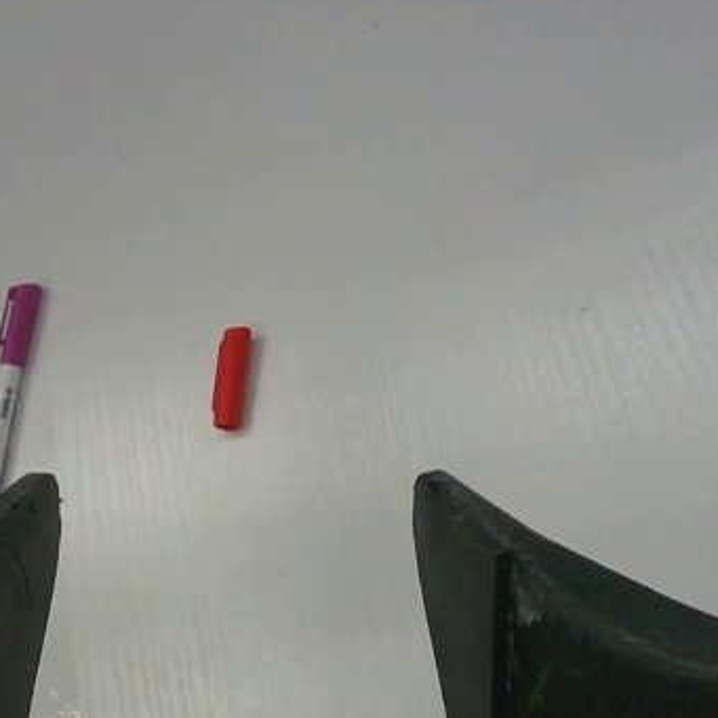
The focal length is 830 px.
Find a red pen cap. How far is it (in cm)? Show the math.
Position in the image: (234, 350)
Edges: (227, 429), (236, 326)
Apparent size = sqrt((236 - 227)^2 + (429 - 326)^2) = 103 px
True size: about 4.3 cm
Distance = focal length * true size / apparent size = 830 * 4.3 / 103 = 34.7 cm
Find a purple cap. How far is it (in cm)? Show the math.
Position in the image: (24, 297)
Edges: (9, 362), (27, 284)
Apparent size = sqrt((27 - 9)^2 + (362 - 284)^2) = 80 px
True size: about 3.8 cm
Distance = focal length * true size / apparent size = 830 * 3.8 / 80 = 39.4 cm
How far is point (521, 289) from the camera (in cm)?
30.8
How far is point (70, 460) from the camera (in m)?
0.36
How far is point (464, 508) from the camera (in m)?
0.12
